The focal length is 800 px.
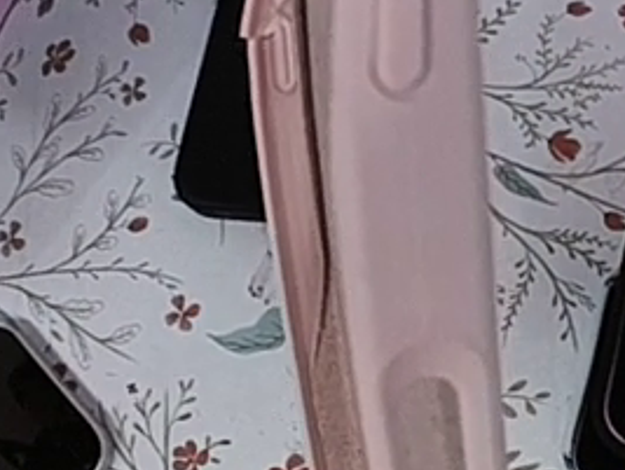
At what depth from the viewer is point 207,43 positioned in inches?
11.46

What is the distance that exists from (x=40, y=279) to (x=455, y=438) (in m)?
0.260

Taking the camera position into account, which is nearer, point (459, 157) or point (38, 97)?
point (459, 157)

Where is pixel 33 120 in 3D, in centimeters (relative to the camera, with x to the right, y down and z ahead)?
(-11.7, -4.5, 31.7)

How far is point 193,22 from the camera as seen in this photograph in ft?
1.017

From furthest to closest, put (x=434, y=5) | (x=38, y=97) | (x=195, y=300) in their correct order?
(x=38, y=97), (x=195, y=300), (x=434, y=5)

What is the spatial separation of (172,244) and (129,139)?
4.8 cm

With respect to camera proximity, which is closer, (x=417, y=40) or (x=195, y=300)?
(x=417, y=40)

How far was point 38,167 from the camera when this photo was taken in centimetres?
30.9

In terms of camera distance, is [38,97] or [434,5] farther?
[38,97]

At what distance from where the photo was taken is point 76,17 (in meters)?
0.329

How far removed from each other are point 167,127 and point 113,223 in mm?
41

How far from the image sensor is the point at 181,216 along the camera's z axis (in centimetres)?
28.4

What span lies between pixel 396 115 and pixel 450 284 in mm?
13

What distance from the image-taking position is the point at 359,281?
0.175 ft

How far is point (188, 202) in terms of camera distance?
273 millimetres

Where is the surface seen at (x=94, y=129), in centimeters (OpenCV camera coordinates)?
(-8.7, -4.0, 30.7)

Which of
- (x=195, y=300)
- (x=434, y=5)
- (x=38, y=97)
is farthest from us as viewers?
(x=38, y=97)

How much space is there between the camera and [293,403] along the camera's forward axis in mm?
253

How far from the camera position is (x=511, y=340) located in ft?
0.788

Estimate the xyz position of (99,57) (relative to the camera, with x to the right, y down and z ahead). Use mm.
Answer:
(-89, -71, 318)

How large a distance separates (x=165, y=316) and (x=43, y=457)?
66mm

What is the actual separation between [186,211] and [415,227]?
23.7cm
